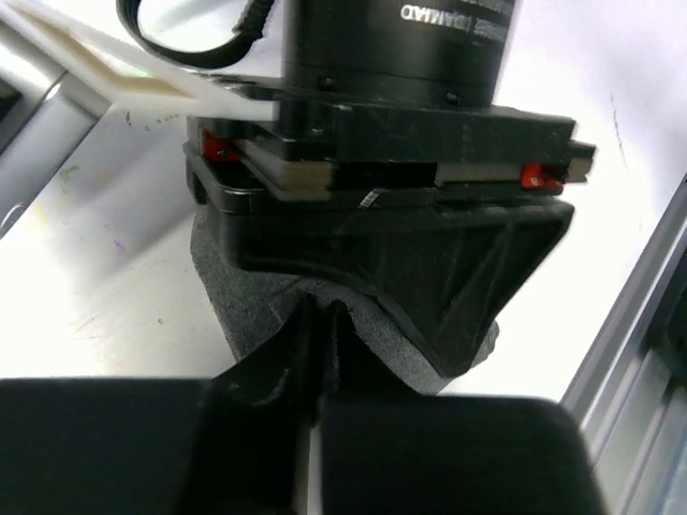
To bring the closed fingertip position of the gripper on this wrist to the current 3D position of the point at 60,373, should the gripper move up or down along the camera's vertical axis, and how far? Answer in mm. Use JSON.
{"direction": "down", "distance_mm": 18}

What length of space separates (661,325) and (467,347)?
6.98 inches

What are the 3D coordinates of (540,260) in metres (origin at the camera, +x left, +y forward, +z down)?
(-0.062, 0.131, 0.000)

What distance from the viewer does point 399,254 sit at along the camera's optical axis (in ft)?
0.347

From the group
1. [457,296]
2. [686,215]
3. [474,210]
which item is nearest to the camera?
[474,210]

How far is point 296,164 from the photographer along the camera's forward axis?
69 mm

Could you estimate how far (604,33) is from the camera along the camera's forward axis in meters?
0.311

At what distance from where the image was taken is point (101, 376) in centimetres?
13.4

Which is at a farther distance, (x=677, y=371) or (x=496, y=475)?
(x=677, y=371)

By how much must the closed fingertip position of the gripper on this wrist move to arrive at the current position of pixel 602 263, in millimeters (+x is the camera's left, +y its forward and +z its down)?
(-162, 100, -16)

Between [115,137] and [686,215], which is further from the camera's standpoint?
[686,215]

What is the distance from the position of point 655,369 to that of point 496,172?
0.220m

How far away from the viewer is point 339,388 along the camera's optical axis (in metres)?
0.075

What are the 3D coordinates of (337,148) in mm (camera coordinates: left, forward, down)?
(1, 74, -20)

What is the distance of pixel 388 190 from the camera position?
0.286 ft

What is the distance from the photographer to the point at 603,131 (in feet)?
0.923

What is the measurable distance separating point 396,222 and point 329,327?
1.47 inches

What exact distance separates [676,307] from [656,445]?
0.271 feet

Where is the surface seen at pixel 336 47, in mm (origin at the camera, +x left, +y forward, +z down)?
(1, 87, -45)

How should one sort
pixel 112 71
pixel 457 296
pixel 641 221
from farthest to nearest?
pixel 641 221, pixel 457 296, pixel 112 71

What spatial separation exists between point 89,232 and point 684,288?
323mm

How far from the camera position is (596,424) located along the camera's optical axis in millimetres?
215

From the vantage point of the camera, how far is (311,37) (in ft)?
0.294

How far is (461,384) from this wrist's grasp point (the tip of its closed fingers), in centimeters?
8.1

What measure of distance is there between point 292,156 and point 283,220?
16 mm

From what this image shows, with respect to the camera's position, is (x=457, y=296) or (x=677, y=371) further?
(x=677, y=371)

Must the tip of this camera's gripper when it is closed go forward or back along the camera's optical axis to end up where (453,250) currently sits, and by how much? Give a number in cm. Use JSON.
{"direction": "back", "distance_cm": 3.4}
